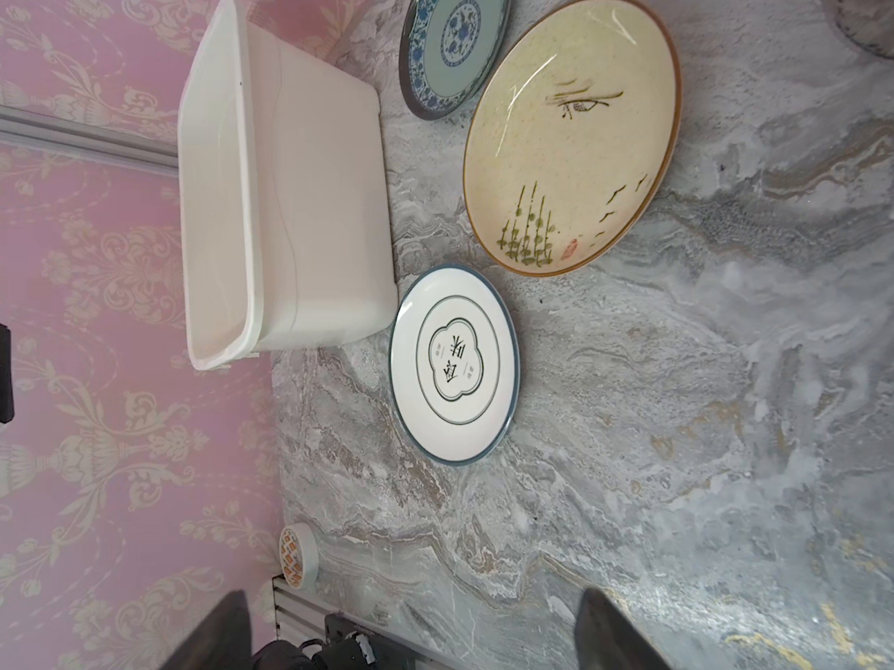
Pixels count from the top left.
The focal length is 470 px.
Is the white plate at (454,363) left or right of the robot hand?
Right!
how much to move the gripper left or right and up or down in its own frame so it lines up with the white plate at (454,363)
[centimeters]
Move 4.5 cm to the right and 12.6 cm down.
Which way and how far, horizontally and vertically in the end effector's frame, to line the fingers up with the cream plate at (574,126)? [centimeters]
In gripper coordinates, pointing the fingers straight at the cream plate at (574,126) calls for a shift of 12.5 cm to the right and 7.4 cm up.
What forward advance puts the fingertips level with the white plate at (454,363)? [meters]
About 0.347 m, forward only.
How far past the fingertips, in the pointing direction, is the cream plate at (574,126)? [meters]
About 0.327 m along the axis.
